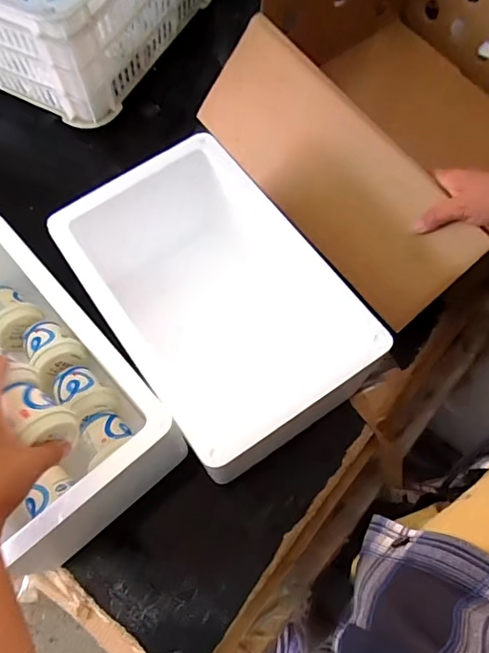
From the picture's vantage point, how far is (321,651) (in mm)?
297

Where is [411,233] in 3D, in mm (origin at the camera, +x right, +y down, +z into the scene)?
(190, -100, 572)

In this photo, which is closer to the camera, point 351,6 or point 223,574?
point 223,574

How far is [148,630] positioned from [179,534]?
0.355ft

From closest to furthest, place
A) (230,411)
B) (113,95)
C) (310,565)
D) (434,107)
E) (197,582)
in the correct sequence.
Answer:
(230,411)
(197,582)
(310,565)
(113,95)
(434,107)

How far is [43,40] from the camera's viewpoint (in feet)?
2.188

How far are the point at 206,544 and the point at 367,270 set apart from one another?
1.295ft

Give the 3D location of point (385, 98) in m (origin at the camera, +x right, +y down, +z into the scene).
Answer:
(0.260, -0.416, 0.959)

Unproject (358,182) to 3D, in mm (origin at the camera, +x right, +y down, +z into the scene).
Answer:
(135, -166, 602)

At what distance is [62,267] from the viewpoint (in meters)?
0.522

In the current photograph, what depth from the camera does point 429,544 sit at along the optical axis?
0.266m

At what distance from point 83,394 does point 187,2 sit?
2.332 ft

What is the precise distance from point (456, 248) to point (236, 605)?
47.2 centimetres

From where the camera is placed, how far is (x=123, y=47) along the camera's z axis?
0.766 meters

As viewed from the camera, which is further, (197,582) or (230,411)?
(197,582)

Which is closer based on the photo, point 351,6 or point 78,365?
point 78,365

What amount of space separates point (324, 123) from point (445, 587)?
21.18 inches

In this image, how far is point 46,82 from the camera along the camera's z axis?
2.453 ft

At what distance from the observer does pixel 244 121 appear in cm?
69.3

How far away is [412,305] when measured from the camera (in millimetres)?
592

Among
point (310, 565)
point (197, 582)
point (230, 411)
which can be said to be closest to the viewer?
point (230, 411)

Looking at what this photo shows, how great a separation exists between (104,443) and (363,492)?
39.4 centimetres

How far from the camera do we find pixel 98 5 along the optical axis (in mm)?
672
